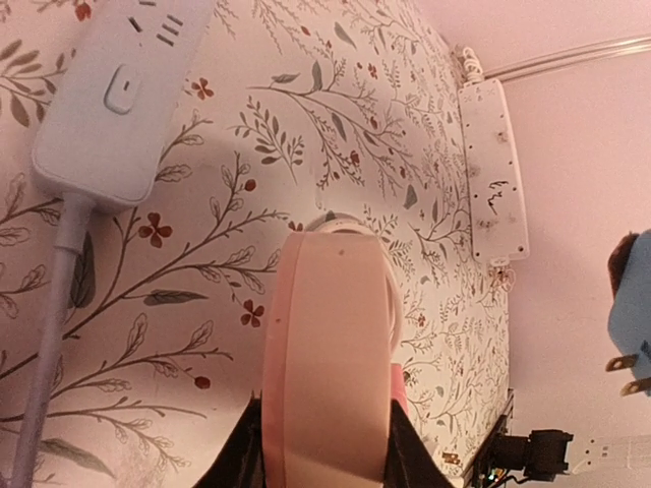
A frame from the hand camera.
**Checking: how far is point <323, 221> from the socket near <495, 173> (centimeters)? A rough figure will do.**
35 centimeters

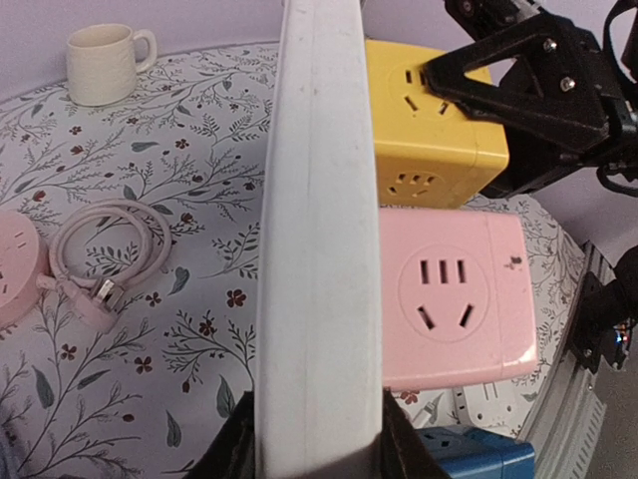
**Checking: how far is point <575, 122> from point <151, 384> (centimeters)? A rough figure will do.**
29 centimeters

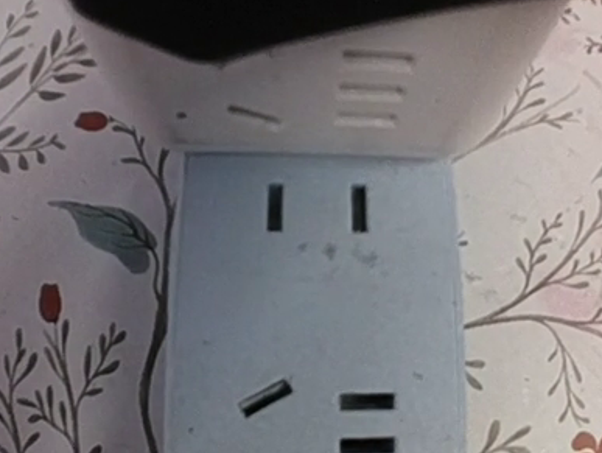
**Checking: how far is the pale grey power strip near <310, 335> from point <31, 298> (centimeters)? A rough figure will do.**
8 centimeters

